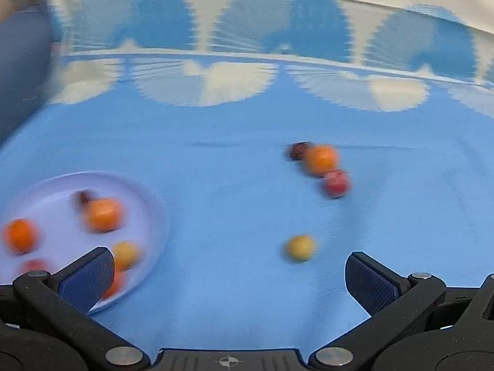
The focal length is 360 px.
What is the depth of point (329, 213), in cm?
36.8
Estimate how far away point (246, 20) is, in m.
0.63
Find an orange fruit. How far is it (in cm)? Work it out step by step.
Location: (322, 160)
Endpoints: (305, 166), (337, 152)
Apparent span = √((337 - 305)² + (166 - 152)²) = 35 px
Real span ≈ 4.2 cm
Distance from the camera = focal length × real span / apparent span = 360 × 4.2 / 35 = 43.2 cm
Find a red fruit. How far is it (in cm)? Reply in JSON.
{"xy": [337, 179], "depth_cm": 37.9}
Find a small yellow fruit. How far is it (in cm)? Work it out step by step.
Location: (300, 248)
Endpoints: (285, 248), (315, 248)
Apparent span = 315 - 285 = 30 px
Real span ≈ 2.8 cm
Distance from the camera = focal length × real span / apparent span = 360 × 2.8 / 30 = 33.6 cm
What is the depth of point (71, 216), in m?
0.36
